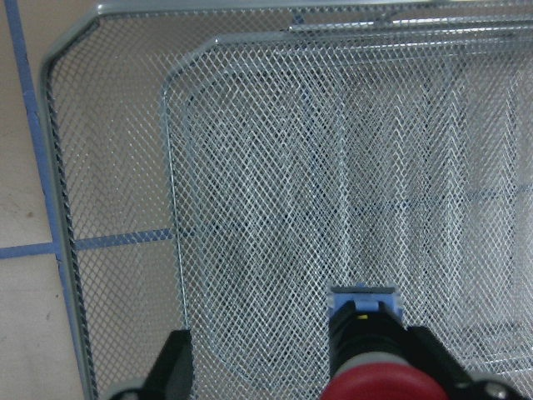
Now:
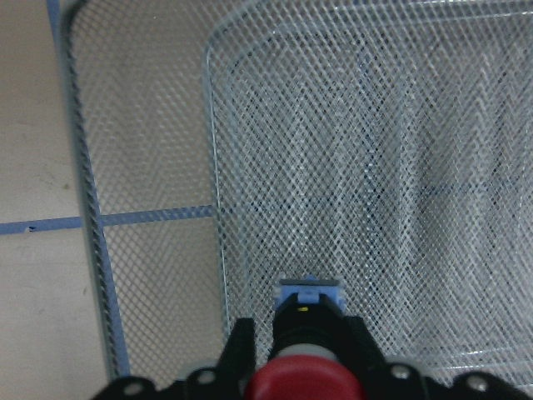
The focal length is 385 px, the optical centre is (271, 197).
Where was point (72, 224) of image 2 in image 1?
[35, 251]
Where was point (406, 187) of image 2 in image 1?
[345, 204]
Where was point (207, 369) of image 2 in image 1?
on the gripper
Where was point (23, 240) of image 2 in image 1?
out of view
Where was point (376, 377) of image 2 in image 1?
on the gripper
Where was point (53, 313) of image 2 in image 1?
[16, 340]
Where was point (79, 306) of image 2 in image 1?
[42, 331]
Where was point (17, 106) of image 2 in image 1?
out of view
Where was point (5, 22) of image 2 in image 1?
out of view
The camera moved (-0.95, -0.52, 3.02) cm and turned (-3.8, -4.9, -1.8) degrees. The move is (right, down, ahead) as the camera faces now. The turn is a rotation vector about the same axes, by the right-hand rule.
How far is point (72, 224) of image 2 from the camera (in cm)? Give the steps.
Same point in image 1: (35, 251)
Lens distortion: small
Without the rotation = (35, 251) rotated by (3.8, 4.9, 1.8) degrees = (78, 217)
Shift in y = 217 − 224 = -7 px, too small to triangulate
Estimated depth ≈ 33.3 cm
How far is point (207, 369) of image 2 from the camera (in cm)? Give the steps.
Same point in image 1: it moves with the camera, so can't triangulate
Estimated depth ≈ 11.6 cm
